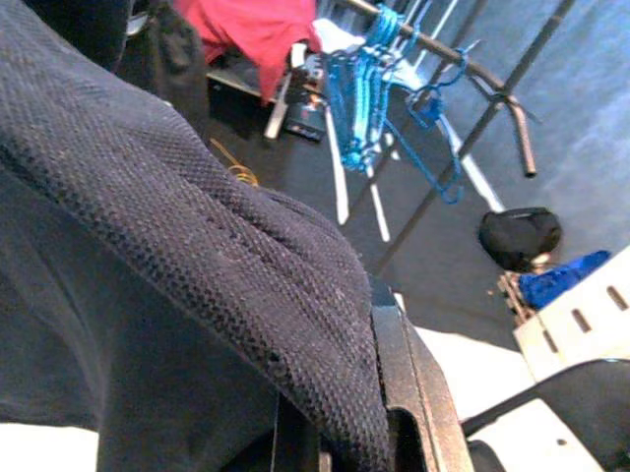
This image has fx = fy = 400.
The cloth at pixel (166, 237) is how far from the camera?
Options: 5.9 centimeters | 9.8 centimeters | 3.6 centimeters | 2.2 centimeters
5.9 centimeters
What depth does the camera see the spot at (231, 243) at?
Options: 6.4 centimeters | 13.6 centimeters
6.4 centimeters
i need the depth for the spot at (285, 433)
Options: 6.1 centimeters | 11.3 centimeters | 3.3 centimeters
6.1 centimeters
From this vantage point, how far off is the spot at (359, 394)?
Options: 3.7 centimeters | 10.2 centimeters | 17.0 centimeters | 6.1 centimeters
6.1 centimeters
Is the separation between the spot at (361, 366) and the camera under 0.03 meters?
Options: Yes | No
No
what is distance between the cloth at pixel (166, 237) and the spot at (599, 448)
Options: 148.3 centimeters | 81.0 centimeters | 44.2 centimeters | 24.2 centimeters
81.0 centimeters
